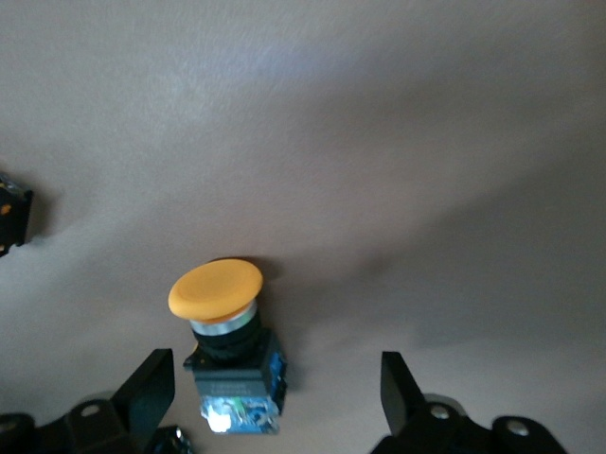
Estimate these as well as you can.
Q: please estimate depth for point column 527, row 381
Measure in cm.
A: Around 16.9 centimeters.
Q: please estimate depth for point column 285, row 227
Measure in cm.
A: Around 15.8 centimeters.
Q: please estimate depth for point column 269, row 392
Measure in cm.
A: Around 16.1 centimeters.
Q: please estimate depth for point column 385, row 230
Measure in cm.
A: Around 15.2 centimeters.
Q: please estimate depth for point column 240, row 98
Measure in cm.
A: Around 14.0 centimeters.
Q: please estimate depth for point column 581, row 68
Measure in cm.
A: Around 12.2 centimeters.
